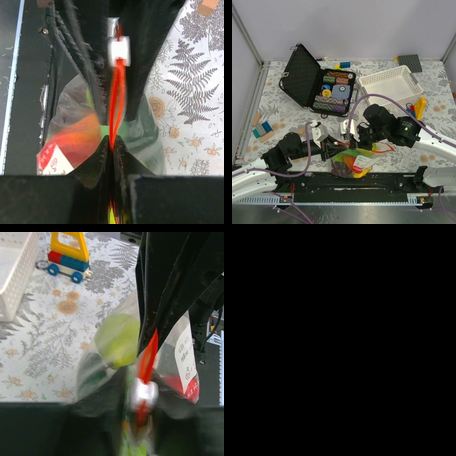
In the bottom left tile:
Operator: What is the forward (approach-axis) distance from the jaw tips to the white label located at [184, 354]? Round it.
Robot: 4 centimetres.
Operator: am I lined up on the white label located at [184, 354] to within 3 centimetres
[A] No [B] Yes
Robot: A
